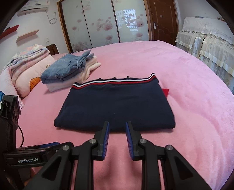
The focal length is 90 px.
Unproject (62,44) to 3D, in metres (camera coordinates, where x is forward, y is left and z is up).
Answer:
(1.658, 1.419, 1.454)

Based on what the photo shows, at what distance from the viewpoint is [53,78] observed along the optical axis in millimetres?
366

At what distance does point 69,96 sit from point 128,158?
0.880 feet

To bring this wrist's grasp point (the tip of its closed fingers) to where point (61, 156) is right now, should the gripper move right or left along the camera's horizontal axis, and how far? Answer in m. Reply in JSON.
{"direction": "left", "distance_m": 0.047}

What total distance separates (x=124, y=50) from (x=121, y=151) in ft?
2.801

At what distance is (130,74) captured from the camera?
0.365m

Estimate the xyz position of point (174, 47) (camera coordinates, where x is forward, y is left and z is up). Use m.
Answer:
(0.703, -0.629, 0.584)

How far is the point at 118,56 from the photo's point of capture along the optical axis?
0.605m

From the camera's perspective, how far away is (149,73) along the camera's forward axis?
0.351 m

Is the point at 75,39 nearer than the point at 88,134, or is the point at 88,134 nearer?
the point at 88,134

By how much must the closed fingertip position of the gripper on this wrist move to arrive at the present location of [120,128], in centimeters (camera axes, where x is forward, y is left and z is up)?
(5.2, -0.6, -2.2)

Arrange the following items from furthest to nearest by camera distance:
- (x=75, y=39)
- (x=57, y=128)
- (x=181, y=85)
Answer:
1. (x=75, y=39)
2. (x=181, y=85)
3. (x=57, y=128)

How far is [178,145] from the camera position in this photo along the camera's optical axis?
0.134m

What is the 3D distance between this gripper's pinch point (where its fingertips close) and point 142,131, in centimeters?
7.4

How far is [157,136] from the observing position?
0.161 m

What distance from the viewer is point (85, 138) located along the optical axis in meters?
0.181

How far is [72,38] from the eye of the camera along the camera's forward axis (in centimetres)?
175.3

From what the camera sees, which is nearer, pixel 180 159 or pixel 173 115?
pixel 180 159

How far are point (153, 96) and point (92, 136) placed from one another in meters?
0.175

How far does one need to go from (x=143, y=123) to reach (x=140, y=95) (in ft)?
0.254

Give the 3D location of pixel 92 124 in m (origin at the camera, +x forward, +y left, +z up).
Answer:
(0.201, 0.060, -0.056)

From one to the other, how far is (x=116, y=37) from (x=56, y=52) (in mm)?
1383

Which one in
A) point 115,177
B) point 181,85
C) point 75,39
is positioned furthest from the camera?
point 75,39

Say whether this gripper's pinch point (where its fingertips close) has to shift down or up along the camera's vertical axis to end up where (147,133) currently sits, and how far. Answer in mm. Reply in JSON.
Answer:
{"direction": "down", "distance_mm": 31}

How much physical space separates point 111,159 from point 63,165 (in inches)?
4.68

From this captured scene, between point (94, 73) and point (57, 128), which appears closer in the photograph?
point (57, 128)

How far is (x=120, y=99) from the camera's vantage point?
0.775ft
